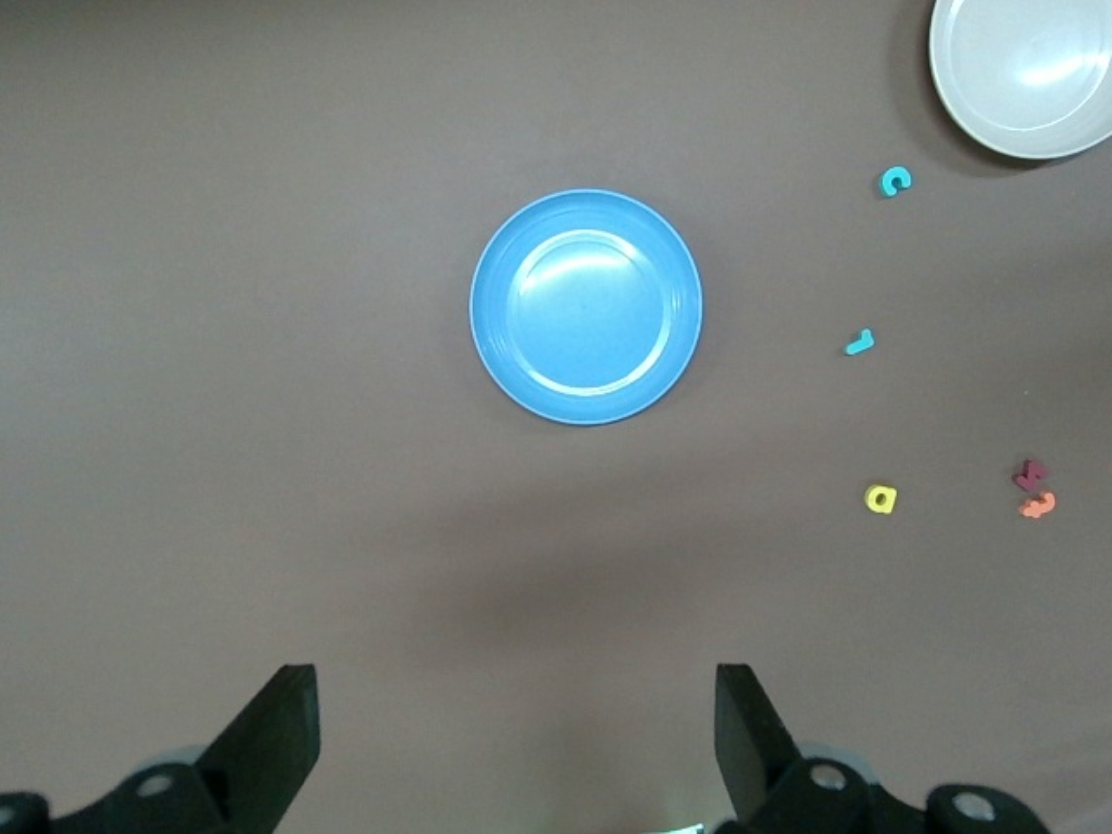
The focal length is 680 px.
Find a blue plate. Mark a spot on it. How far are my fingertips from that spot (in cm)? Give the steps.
Where the fingertips would meet: at (519, 679), depth ~ 16.4 cm
Blue plate: at (584, 287), depth ~ 58.5 cm
Ahead = object depth - fingertip depth = 58.5 - 16.4 = 42.1 cm
Right of the fingertips ~ 3.0 cm
Down from the fingertips ~ -18.1 cm
Total distance = sqrt(ahead**2 + right**2 + down**2) = sqrt(42.1**2 + 3.0**2 + (-18.1)**2) = 45.9 cm
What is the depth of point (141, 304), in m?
0.588
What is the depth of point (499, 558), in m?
0.627
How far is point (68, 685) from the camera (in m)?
0.640
